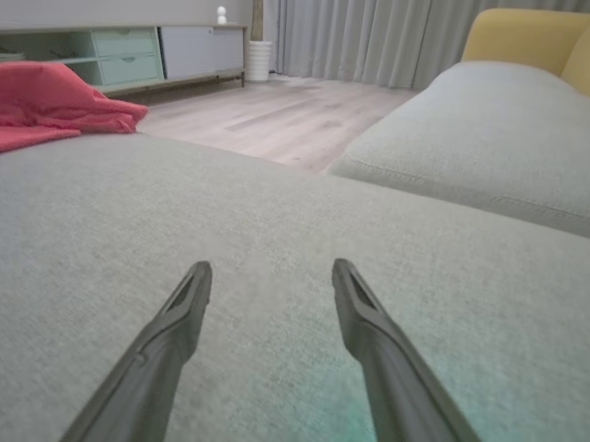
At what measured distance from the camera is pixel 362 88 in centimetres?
320.0

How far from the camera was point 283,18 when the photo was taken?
3579mm

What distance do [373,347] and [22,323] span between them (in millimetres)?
140

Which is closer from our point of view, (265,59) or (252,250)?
(252,250)

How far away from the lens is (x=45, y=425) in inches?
3.21

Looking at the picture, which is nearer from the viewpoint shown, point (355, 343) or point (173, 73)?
point (355, 343)

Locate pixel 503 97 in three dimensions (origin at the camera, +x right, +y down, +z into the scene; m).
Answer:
(0.506, -0.300, 0.795)

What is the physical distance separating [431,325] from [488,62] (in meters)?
2.297

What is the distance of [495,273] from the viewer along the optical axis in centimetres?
16.6

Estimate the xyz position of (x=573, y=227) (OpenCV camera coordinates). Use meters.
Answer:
(0.306, 0.008, 0.351)

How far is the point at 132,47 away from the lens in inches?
73.94

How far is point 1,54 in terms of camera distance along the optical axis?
1.415 m

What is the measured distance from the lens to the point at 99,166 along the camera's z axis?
26.2cm

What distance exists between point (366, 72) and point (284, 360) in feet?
12.428

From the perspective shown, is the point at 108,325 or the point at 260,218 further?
the point at 260,218

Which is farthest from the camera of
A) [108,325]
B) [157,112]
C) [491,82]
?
[157,112]

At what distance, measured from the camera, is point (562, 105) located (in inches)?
30.39

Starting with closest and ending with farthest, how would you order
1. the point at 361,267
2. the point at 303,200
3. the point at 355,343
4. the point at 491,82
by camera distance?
the point at 355,343 < the point at 361,267 < the point at 303,200 < the point at 491,82

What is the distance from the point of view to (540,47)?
6.574 ft

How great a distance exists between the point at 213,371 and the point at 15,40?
89.35 inches

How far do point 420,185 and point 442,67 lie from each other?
3.275 m

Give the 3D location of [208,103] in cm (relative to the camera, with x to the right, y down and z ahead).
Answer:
(-65.1, -88.3, 229.7)

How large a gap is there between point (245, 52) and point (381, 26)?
4.596 ft
